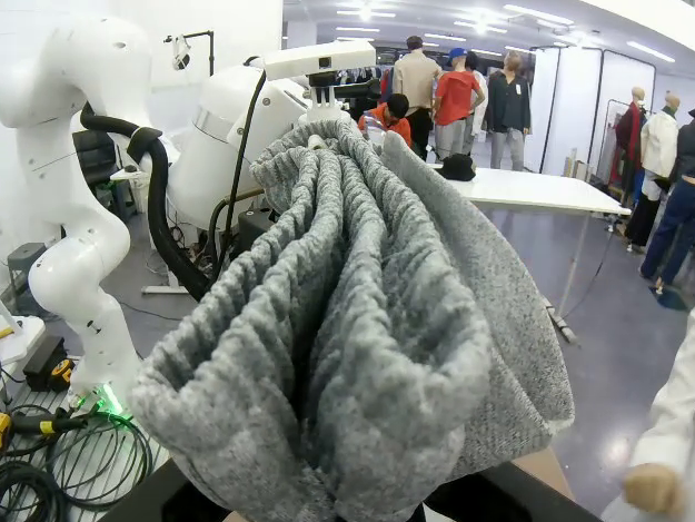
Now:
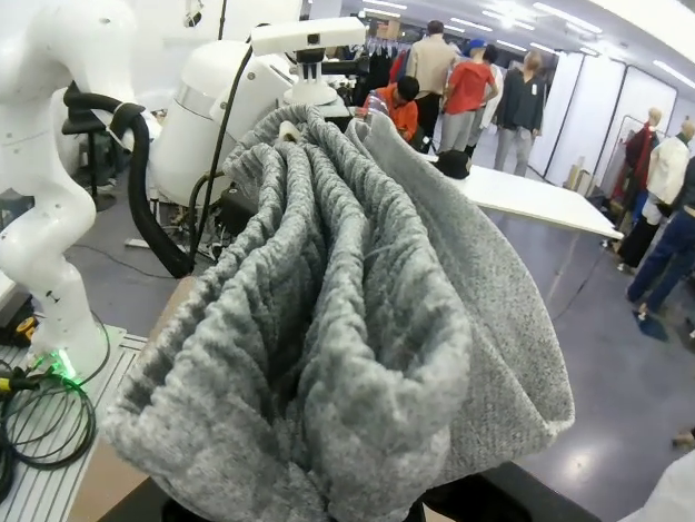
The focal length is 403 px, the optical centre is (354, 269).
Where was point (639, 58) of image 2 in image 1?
[613, 42]
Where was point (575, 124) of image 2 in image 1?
[562, 117]
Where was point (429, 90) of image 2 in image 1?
[418, 105]
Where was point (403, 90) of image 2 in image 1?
[393, 108]
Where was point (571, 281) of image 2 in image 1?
[584, 269]
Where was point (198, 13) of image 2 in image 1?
[186, 55]
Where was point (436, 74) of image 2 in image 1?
[422, 88]
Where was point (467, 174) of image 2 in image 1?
[473, 175]
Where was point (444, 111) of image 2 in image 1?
[435, 124]
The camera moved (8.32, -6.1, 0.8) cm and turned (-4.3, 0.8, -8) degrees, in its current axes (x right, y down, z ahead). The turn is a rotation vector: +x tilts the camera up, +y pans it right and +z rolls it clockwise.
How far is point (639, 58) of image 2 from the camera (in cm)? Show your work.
In image 1: (613, 42)
Lens distortion: too large to triangulate
Estimated depth ≈ 377.6 cm
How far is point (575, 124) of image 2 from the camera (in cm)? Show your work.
In image 1: (562, 117)
Lens distortion: too large to triangulate
Estimated depth ≈ 478.7 cm
